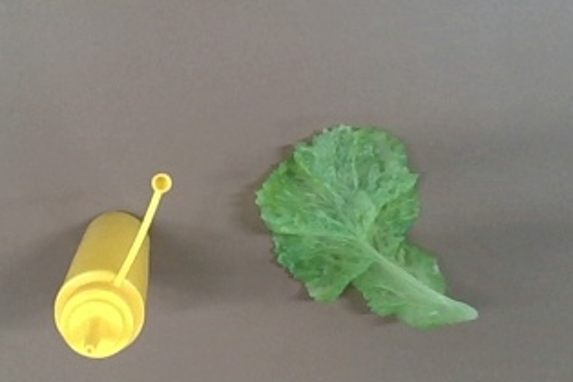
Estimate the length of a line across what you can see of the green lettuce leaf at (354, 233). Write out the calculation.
Actual size ≈ 13.7 cm
Endpoints: (314, 139), (389, 315)
Apparent size = √((389 − 314)² + (315 − 139)²) = 191 px
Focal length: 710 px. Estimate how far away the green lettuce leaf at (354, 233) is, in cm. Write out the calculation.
Depth = focal length × actual size / apparent size = 710 × 13.7 / 191 = 50.9 cm
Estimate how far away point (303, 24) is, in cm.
48.1
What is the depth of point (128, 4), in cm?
47.4
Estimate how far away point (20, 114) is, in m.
0.486
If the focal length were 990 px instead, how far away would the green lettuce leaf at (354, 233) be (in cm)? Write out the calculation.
Depth = focal length × actual size / apparent size = 990 × 13.7 / 191 = 71.0 cm
